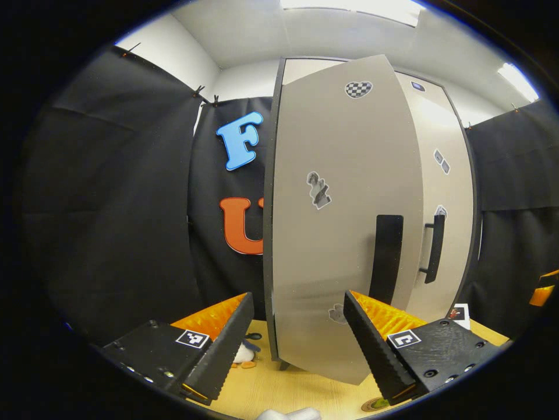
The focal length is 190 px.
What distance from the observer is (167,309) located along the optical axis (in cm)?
62.1

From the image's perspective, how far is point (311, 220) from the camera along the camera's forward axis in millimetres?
303

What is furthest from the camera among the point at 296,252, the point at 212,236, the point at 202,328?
the point at 212,236

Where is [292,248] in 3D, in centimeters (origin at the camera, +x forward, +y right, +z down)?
(32.8, 2.2, 7.9)

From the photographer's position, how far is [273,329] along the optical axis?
36.8 centimetres

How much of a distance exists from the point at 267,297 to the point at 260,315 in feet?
2.360

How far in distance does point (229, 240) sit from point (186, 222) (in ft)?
0.788

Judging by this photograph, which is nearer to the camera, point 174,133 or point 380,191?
point 380,191

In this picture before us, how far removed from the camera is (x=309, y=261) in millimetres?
305

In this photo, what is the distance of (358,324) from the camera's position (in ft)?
0.308

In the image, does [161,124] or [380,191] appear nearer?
[380,191]

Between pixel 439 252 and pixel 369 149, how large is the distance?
205mm

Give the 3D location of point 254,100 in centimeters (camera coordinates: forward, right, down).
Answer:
(91.8, -16.5, -72.7)

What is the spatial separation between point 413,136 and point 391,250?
18.6cm

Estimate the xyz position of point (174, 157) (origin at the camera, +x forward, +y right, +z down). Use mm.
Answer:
(753, -501, -276)

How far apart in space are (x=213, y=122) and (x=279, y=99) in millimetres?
754

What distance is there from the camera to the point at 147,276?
0.581 meters

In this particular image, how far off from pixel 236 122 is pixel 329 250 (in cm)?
94.9

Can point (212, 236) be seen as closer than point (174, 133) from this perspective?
No

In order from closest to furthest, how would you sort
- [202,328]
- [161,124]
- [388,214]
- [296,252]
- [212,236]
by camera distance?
[202,328], [388,214], [296,252], [161,124], [212,236]

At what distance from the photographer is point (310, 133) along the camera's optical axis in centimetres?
30.4

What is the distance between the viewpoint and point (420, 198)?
191 mm

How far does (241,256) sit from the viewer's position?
2.960 feet
